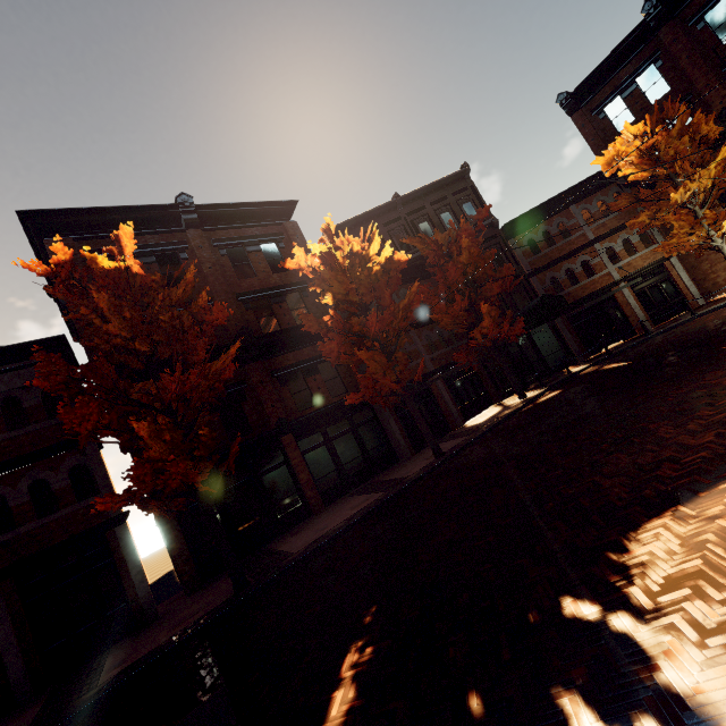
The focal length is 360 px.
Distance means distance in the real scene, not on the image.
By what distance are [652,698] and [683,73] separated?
1118 inches

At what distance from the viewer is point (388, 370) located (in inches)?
559

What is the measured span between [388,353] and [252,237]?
9300mm

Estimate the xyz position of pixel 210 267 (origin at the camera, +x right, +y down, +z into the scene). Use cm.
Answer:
(-696, -437, 1656)

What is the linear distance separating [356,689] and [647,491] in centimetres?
483

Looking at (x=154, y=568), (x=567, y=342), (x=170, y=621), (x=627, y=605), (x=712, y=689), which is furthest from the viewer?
(x=154, y=568)

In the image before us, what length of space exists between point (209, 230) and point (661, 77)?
84.2 feet

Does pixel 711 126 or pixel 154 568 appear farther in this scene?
pixel 154 568

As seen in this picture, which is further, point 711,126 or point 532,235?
point 532,235

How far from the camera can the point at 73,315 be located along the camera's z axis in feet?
29.6

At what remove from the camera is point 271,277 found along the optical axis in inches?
719

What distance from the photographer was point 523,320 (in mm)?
19281

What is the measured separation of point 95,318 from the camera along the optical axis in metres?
9.38

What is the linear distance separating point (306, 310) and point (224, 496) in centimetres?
950

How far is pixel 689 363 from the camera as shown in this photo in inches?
430

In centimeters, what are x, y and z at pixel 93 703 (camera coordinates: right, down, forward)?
(-544, 689, 734)

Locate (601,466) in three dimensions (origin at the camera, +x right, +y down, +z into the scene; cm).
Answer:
(456, 198, 693)

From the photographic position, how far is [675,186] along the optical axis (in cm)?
1927

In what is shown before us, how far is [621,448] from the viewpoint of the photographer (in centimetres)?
731

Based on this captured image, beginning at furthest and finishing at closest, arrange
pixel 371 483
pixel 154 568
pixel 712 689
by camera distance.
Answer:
1. pixel 154 568
2. pixel 371 483
3. pixel 712 689

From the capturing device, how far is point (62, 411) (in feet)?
28.2

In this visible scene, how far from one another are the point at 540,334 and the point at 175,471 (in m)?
21.0

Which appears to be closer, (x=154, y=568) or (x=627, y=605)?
(x=627, y=605)
